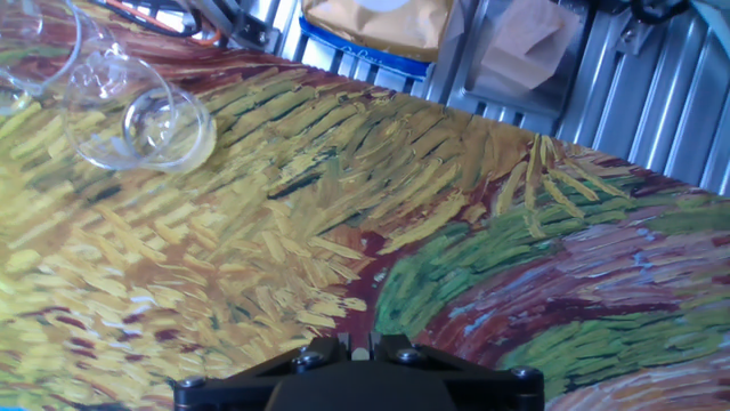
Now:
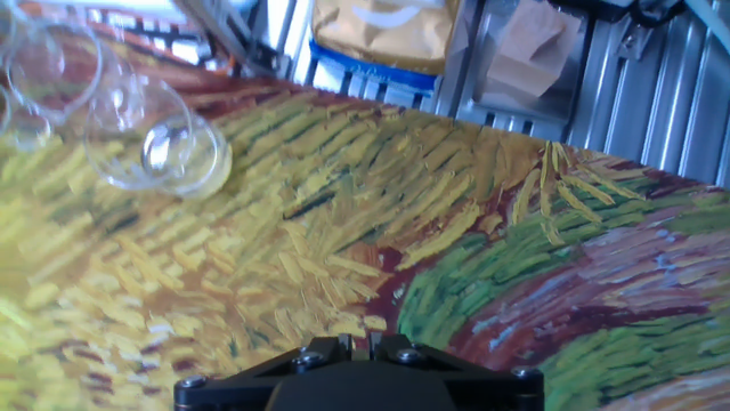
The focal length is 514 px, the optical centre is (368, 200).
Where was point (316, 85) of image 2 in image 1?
[305, 62]
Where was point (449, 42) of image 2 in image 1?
[444, 31]
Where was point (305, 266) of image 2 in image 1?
[287, 246]
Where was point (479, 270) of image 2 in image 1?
[460, 258]
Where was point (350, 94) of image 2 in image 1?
[340, 73]
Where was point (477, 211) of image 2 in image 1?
[462, 201]
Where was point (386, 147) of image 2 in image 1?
[374, 131]
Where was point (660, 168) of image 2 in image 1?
[647, 167]
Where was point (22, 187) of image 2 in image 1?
[0, 152]
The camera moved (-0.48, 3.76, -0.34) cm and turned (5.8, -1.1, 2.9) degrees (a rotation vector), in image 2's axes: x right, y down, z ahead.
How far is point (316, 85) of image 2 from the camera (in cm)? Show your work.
In image 1: (305, 62)
Lens distortion: small
Corrected for the turn = (305, 62) rotated by (-5.8, 1.1, -2.9) degrees = (311, 120)
Parallax in y = 120 − 85 = 35 px
Pixels from centre = 120 − 200 = -80 px
Depth = (focal length × move down − pixels from centre × move ahead) ÷ parallax = (514 × 3.76 − (-80) × (-0.34)) ÷ 35 = (1932.64 − 27.2) ÷ 35 = 1905.44 ÷ 35 = 54.4 cm
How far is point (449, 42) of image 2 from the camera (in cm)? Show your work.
In image 1: (444, 31)
Lens distortion: small
Corrected for the turn = (444, 31) rotated by (-5.8, 1.1, -2.9) degrees = (445, 83)
Parallax in y = 83 − 42 = 41 px
Pixels from centre = 83 − 200 = -117 px
Depth = (focal length × move down − pixels from centre × move ahead) ÷ parallax = (514 × 3.76 − (-117) × (-0.34)) ÷ 41 = (1932.64 − 39.78) ÷ 41 = 1892.86 ÷ 41 = 46.2 cm
